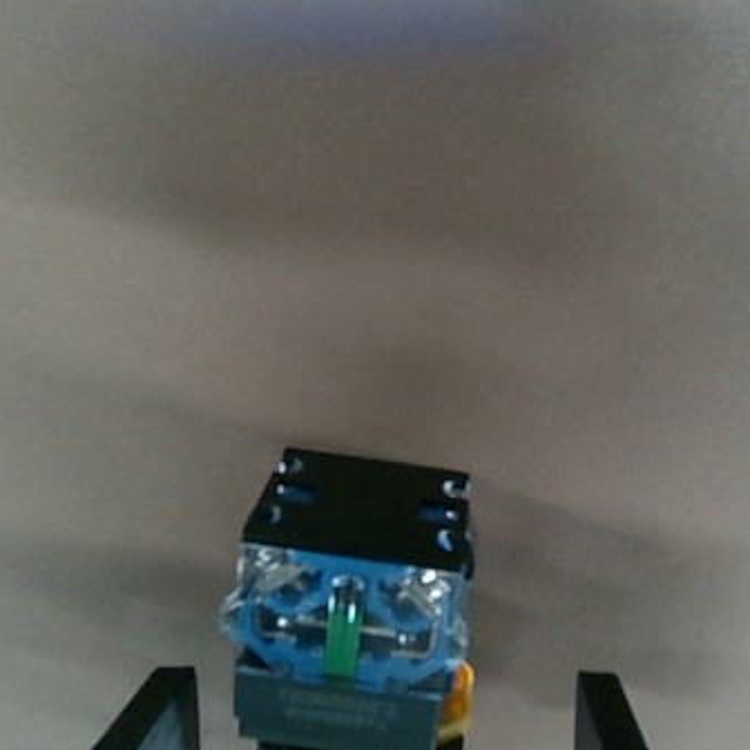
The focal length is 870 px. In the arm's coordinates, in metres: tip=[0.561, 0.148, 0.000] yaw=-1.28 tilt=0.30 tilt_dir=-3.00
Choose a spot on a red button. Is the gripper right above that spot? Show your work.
Red button: pixel (347, 695)
Going straight down, the gripper lands at: (392, 708)
Error right in the picture ≈ -0.004 m
Error up in the picture ≈ 0.025 m
Picture right, in the arm's axes = (cos(yaw), sin(yaw)) = (cos(-1.28), sin(-1.28)) = (0.287, -0.958)
Picture up, in the arm's axes = (-sin(yaw), cos(yaw)) = (0.958, 0.287)
Move = error right × picture right + error up × picture up = -0.004 × (0.287, -0.958) + 0.025 × (0.958, 0.287) = (0.023, 0.011) m
Goal = tip + move = (0.561, 0.148) + (0.023, 0.011) = (0.584, 0.159) m
Length of the move = √(0.023² + 0.011²) = 0.025 m
Lined up (within 0.02 m)? 0.025 ≥ 0.02, so no
